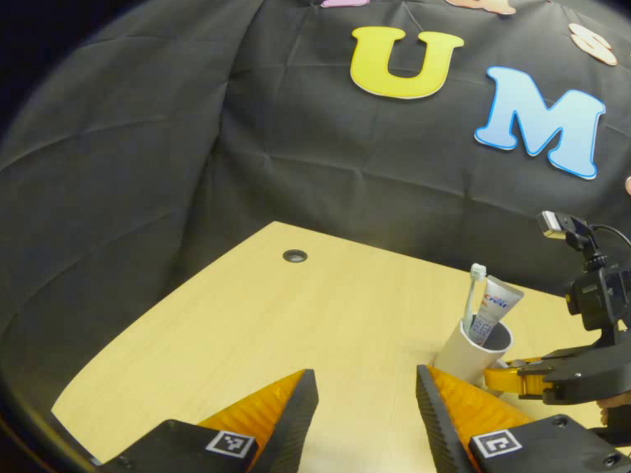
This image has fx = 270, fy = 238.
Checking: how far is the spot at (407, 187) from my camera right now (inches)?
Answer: 34.4 inches
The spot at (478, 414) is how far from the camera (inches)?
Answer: 2.8 inches
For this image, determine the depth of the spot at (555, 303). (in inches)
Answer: 21.6 inches
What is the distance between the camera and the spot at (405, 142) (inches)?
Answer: 32.8 inches
